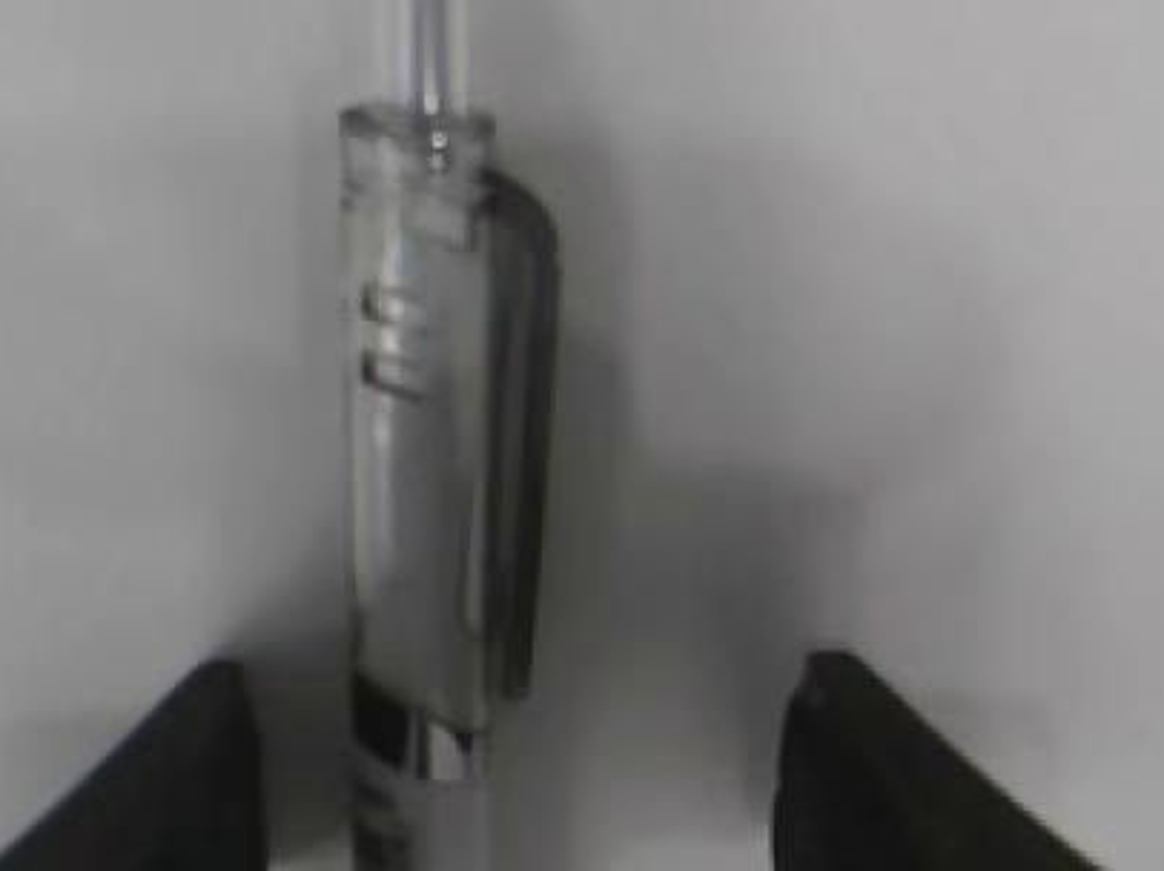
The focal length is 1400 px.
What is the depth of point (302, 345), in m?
0.108
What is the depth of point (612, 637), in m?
0.119
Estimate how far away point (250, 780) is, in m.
0.109
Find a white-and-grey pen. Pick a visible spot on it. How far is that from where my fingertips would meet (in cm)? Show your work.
Where the fingertips would meet: at (511, 699), depth ≈ 12.1 cm
White-and-grey pen: at (451, 250), depth ≈ 9.7 cm
Forward = object depth − fingertip depth = 9.7 − 12.1 = -2.4 cm
Right of the fingertips ≈ -0.4 cm
Down from the fingertips ≈ -3.6 cm
Distance = √(forward² + right² + down²) = √((-2.4)² + (-0.4)² + (-3.6)²) = 4.3 cm
